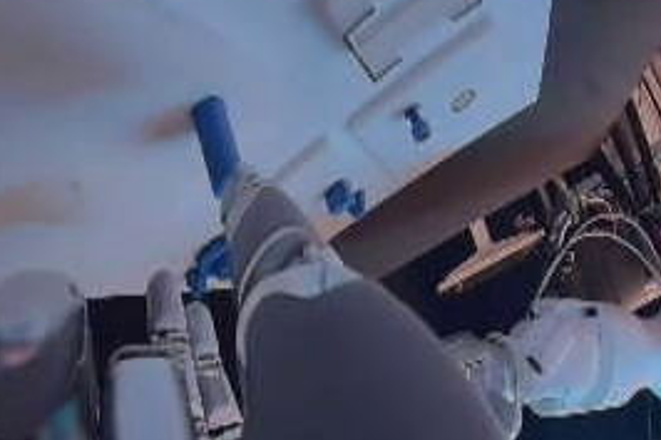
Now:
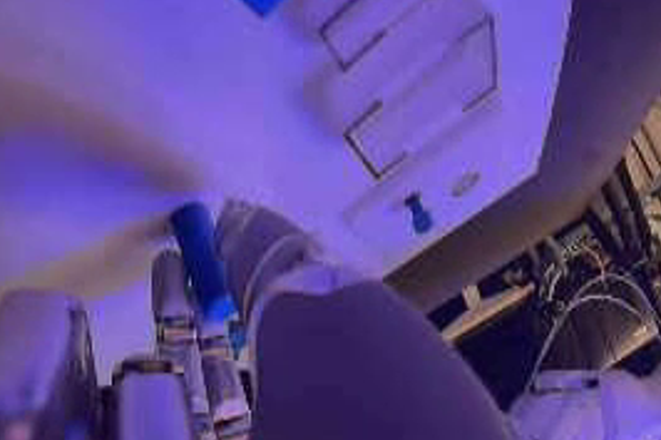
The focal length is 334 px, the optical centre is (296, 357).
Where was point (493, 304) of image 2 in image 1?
[502, 247]
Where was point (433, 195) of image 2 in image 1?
[432, 108]
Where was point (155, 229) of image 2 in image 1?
[179, 123]
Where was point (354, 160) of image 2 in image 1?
[353, 63]
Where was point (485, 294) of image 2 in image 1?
[496, 237]
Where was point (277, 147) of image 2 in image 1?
[285, 51]
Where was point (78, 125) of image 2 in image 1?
[118, 25]
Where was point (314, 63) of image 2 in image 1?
out of view
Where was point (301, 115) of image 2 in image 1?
[307, 22]
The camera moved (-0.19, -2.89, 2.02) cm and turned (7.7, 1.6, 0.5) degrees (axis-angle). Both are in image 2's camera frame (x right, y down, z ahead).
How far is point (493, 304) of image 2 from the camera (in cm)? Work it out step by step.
Same point in image 1: (502, 247)
Lens distortion: too large to triangulate
Estimated depth ≈ 139.7 cm
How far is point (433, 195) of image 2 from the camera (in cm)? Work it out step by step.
Same point in image 1: (432, 108)
Lens distortion: too large to triangulate
Estimated depth ≈ 21.3 cm
